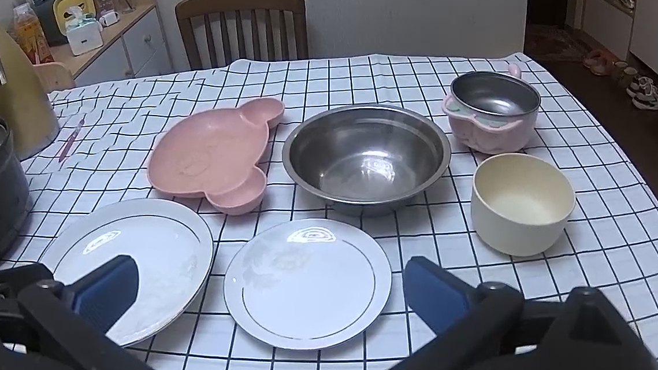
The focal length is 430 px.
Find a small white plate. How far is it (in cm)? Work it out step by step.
Location: (312, 281)
Opposite edges: (223, 284), (391, 284)
Size in the image = 391 - 223 = 168 px
Actual size: about 15.4 cm
Distance from the camera = focal length * actual size / size in the image = 430 * 15.4 / 168 = 39.4 cm
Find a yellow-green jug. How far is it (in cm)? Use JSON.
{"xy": [6, 90], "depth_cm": 60.3}
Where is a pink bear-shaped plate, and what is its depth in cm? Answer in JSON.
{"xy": [214, 154], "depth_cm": 58.9}
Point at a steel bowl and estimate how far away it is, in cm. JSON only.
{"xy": [367, 159], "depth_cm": 53.0}
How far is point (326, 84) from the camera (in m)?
0.714
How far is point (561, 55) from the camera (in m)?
2.270
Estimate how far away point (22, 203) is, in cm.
49.8
